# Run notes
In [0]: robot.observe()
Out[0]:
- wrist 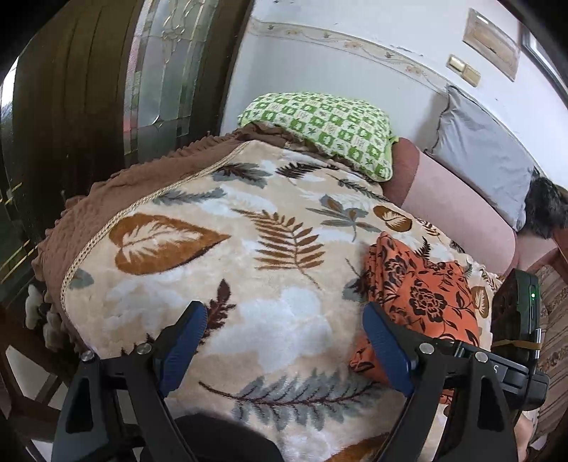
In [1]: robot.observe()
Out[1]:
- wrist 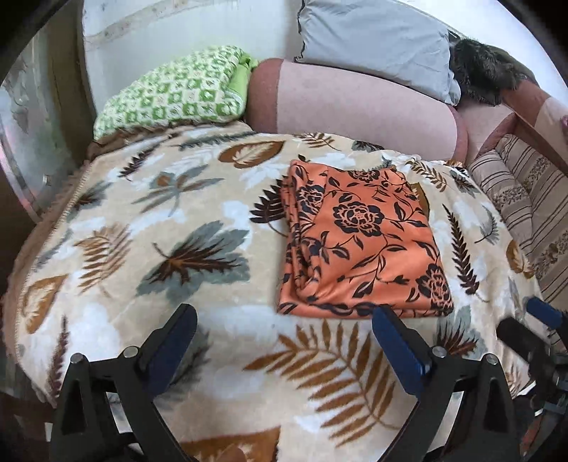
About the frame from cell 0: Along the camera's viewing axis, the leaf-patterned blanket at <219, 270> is 10.1 inches out.
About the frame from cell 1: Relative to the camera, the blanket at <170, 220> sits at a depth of 12.6 inches.
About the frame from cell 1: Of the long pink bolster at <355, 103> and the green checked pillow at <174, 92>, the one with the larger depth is the long pink bolster.
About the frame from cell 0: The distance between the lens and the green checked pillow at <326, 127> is 22.9 inches.
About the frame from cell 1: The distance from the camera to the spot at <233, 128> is 21.0 inches.
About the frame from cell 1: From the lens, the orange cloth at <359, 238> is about 10.5 inches away.
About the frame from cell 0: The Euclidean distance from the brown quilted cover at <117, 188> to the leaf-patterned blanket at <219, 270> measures 9.9 inches.
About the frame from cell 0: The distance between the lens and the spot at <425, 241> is 20.6 inches.
